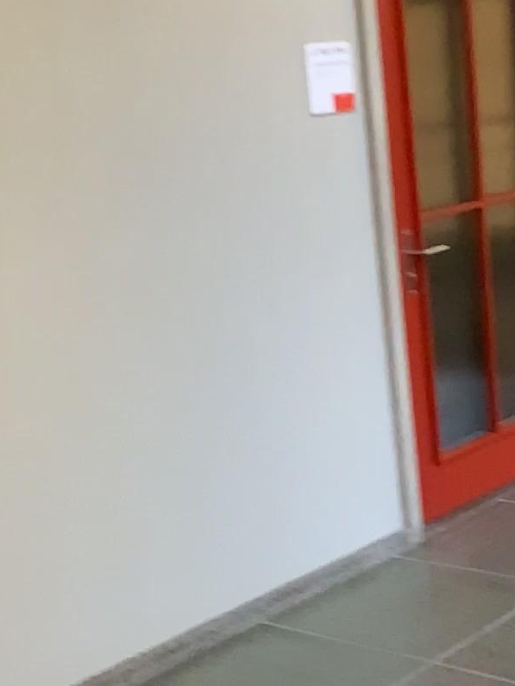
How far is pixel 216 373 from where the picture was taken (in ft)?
13.5

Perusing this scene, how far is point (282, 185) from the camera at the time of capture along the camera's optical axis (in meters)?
4.31

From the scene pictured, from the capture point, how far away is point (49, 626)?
369 centimetres

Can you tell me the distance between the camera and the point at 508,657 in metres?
3.71

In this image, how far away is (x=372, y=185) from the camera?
4632 mm

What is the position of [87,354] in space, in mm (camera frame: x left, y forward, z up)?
(459, 3760, -33)

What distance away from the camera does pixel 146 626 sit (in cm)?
394

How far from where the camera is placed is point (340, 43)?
4.48 metres

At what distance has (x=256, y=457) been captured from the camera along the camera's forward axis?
425 centimetres

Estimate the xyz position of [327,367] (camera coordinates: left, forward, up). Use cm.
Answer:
(-23, 448, -8)

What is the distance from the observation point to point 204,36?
4.04 m
